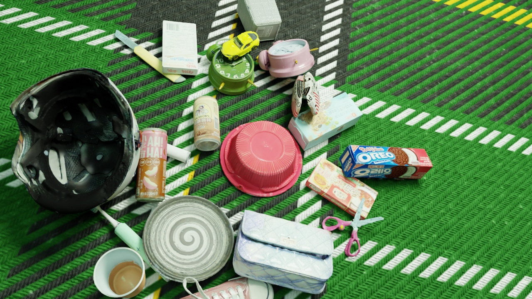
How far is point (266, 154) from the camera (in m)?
0.822
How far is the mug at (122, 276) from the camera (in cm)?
66.6
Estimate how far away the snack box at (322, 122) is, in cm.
92.9
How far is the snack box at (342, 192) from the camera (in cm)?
87.0
